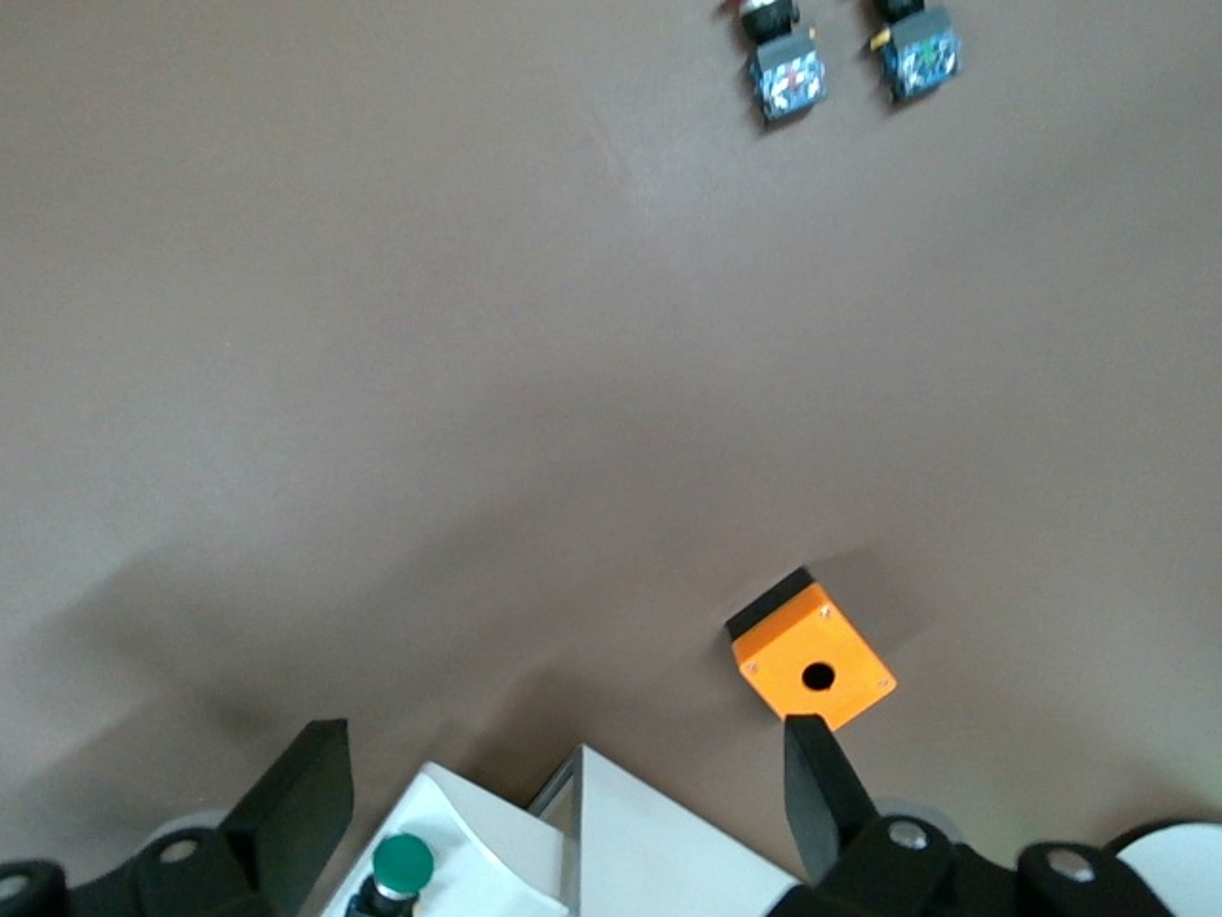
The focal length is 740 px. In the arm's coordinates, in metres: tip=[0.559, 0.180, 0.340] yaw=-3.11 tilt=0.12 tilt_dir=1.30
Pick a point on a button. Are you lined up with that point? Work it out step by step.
Button: at (398, 872)
Where the gripper would land: (611, 435)
Offset right in the picture ≈ -0.141 m
Offset up in the picture ≈ -0.269 m
Picture right, in the arm's axes = (cos(yaw), sin(yaw)) = (cos(-3.11), sin(-3.11)) = (-1.000, -0.032)
Picture up, in the arm's axes = (-sin(yaw), cos(yaw)) = (0.032, -1.000)
Move = offset right × picture right + offset up × picture up = -0.141 × (-1.000, -0.032) + (-0.269) × (0.032, -1.000) = (0.132, 0.274) m
Target = tip + move = (0.559, 0.180) + (0.132, 0.274) = (0.691, 0.454) m
Distance to move = √(0.132² + 0.274²) = 0.304 m
Lined up (within 0.02 m)? 0.304 ≥ 0.02, so no
